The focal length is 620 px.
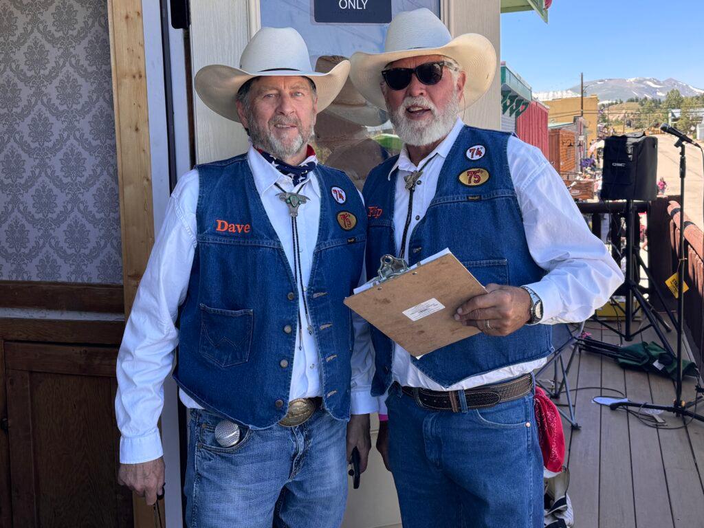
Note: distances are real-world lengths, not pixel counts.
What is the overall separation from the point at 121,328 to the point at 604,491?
9.08 ft

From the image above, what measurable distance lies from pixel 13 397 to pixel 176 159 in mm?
1317

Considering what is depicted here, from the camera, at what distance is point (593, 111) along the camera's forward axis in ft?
145

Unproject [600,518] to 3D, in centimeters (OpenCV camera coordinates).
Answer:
(130, 133, 326)

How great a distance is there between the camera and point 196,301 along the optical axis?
1.77 meters

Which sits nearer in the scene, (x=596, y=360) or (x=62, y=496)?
(x=62, y=496)

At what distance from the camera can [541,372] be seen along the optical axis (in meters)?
5.01

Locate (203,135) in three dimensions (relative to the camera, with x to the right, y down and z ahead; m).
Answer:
(-0.56, -0.49, 2.35)

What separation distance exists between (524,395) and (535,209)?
530mm

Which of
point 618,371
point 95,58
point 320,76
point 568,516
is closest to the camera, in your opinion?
point 320,76

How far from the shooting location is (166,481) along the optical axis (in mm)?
2416

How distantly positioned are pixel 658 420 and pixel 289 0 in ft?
12.7

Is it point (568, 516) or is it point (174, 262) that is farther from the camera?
point (568, 516)

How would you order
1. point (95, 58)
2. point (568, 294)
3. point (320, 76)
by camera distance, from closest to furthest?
point (568, 294) < point (320, 76) < point (95, 58)

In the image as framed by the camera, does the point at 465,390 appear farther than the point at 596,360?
No

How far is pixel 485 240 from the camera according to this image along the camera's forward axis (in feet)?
5.71

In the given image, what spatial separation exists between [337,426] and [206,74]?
1.16 m

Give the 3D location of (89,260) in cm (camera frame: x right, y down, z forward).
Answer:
(-114, -1, 271)

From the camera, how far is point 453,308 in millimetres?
1540

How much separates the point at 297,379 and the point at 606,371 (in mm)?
4725

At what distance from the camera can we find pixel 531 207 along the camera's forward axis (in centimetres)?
172

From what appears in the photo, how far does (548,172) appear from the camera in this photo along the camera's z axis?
171cm

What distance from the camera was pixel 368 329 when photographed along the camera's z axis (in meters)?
2.07
